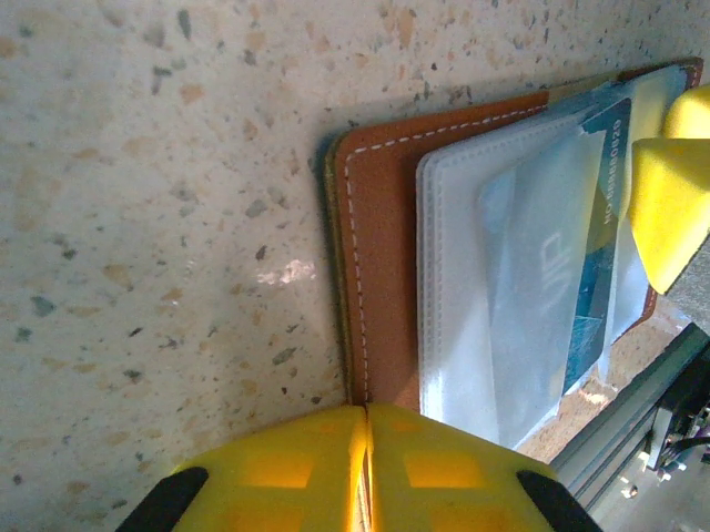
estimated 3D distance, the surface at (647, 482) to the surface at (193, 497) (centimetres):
44.7
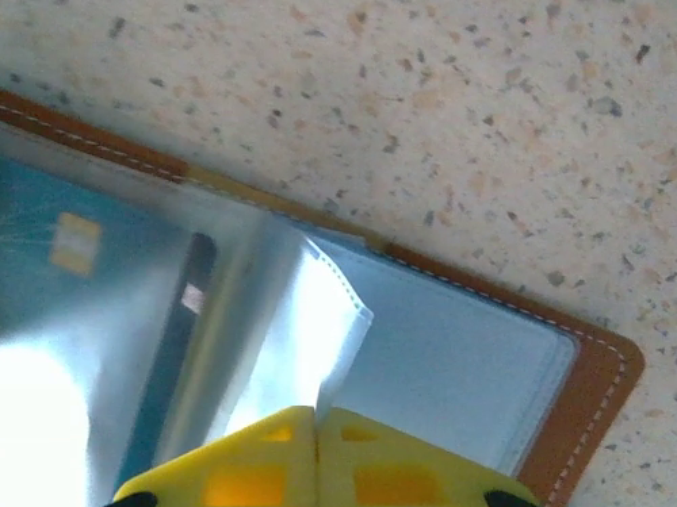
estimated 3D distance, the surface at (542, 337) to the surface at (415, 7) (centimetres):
7.4
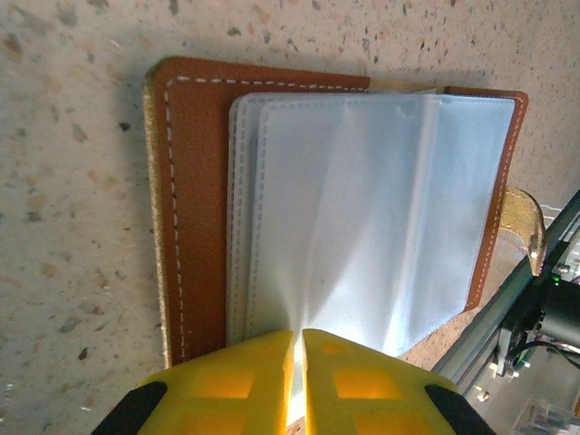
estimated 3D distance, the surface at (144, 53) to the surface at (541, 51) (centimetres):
22.7
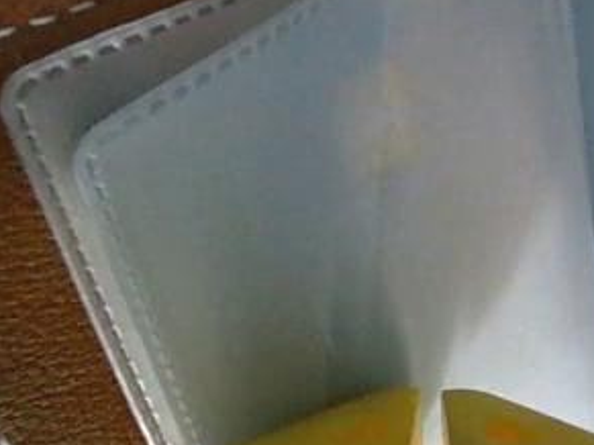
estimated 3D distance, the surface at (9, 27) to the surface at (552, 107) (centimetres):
6.0
